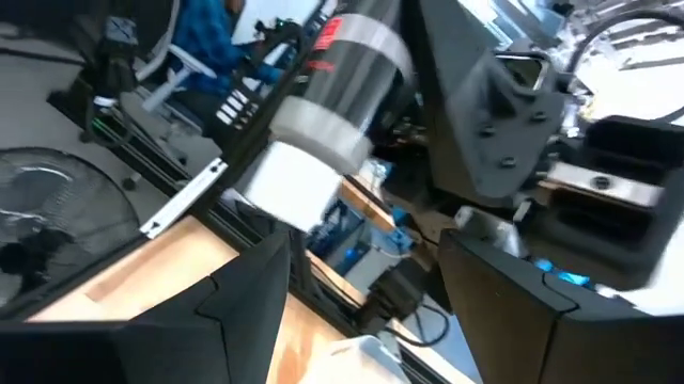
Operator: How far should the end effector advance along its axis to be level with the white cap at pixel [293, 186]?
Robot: 5 millimeters
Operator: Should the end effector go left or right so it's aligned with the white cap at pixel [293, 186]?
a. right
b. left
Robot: b
